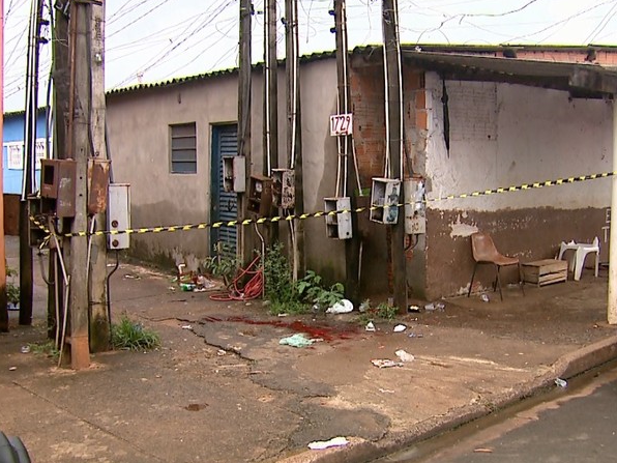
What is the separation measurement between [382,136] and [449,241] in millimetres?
1656

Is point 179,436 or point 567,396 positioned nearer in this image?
point 179,436

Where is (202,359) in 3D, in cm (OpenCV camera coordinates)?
(-102, 123, 683)

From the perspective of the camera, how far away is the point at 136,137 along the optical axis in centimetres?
1347

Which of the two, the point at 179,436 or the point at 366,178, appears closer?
the point at 179,436

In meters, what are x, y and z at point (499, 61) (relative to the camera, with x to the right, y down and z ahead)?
(2.09, -1.85, 7.75)

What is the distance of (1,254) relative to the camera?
304 inches

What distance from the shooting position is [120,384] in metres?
5.91

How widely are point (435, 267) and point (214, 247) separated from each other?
403 cm

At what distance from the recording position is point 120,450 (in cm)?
459

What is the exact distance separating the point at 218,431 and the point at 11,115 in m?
19.4

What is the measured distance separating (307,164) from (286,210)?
0.71 meters

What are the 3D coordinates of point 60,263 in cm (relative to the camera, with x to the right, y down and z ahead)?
(-222, 29, 636)

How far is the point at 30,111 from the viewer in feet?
25.7

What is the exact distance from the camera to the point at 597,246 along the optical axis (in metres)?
11.4

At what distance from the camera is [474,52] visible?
483 inches

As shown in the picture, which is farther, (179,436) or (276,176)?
(276,176)

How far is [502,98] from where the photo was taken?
10108 millimetres

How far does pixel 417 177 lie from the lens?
898 centimetres

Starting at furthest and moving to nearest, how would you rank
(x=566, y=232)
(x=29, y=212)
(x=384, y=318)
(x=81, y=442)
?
(x=566, y=232)
(x=384, y=318)
(x=29, y=212)
(x=81, y=442)

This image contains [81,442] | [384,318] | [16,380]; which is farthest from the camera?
[384,318]

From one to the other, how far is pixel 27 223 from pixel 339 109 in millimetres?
3853

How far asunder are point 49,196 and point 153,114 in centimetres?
702
